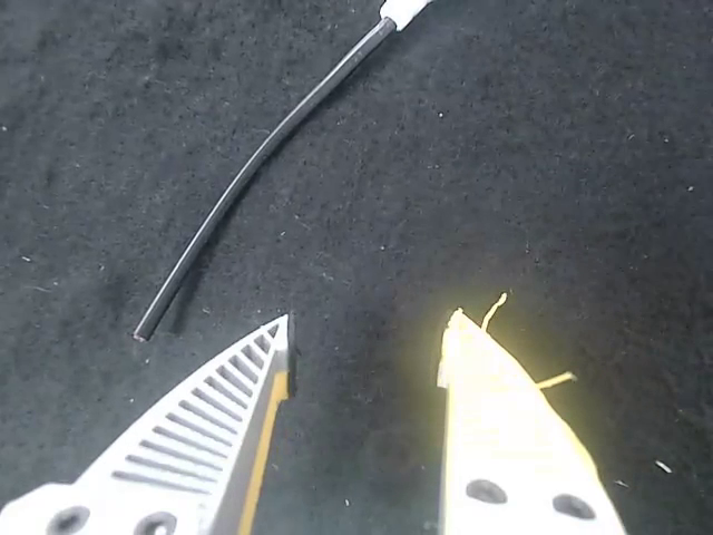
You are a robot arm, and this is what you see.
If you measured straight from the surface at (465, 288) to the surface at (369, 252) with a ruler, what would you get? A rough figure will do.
approximately 0.03 m
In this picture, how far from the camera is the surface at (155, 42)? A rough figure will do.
approximately 0.18 m
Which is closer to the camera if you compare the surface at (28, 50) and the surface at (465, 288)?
the surface at (465, 288)
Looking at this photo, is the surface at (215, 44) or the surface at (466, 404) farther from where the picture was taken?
the surface at (215, 44)
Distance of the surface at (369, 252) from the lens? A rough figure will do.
approximately 0.16 m
